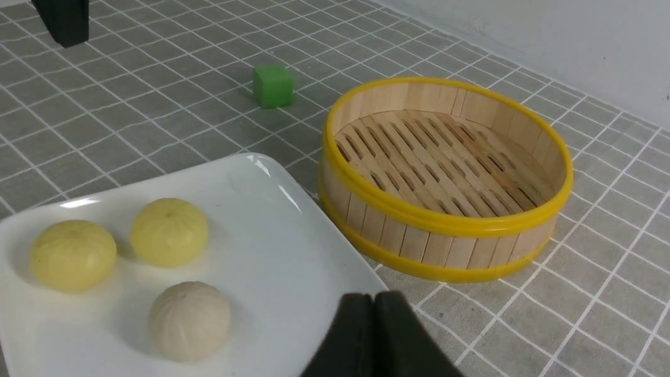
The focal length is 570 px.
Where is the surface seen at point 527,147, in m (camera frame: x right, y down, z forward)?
(0.192, -0.041, 0.563)

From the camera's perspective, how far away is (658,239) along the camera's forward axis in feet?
1.759

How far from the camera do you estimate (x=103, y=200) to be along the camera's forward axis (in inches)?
18.80

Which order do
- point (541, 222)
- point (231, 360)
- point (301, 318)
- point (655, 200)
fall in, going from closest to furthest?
point (231, 360) → point (301, 318) → point (541, 222) → point (655, 200)

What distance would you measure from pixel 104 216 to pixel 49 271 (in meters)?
0.086

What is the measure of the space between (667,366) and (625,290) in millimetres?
74

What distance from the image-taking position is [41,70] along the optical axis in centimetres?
66.9

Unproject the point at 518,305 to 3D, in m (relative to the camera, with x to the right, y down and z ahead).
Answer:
(0.148, 0.094, 0.456)

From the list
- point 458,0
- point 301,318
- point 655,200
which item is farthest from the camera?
point 458,0

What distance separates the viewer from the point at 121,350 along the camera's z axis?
1.264ft

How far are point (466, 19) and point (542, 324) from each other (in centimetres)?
54.0

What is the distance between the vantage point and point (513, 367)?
409 millimetres

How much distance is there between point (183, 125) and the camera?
608 millimetres

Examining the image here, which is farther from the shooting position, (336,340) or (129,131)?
(129,131)

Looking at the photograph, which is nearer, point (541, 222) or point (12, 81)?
point (541, 222)

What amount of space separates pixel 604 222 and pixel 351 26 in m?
0.477

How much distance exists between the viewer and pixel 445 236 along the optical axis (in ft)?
1.423

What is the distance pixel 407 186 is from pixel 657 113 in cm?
39.7

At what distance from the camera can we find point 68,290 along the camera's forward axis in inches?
15.88

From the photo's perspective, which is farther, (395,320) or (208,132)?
(208,132)

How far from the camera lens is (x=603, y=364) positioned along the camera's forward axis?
0.418 meters

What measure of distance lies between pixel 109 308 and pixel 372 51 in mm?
520

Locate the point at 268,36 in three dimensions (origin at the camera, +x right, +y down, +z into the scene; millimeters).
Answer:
(-93, -212, 800)
